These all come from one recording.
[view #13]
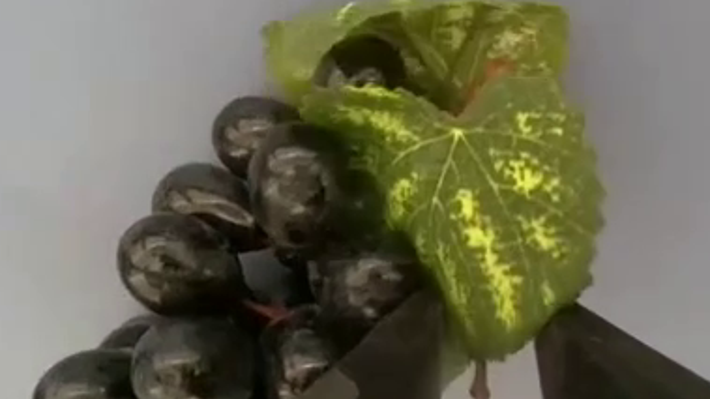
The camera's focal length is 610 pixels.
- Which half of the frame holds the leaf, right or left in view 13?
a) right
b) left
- a
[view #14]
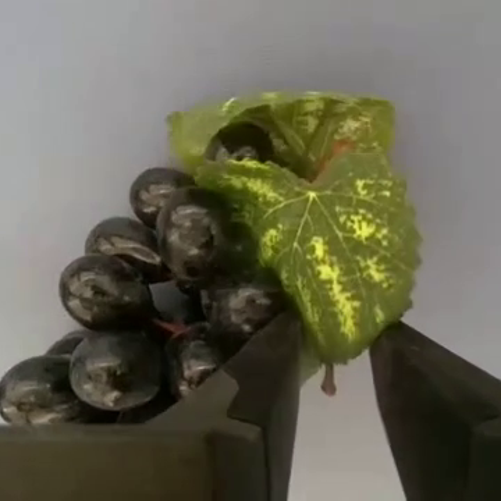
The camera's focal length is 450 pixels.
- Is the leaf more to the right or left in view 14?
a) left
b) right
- b
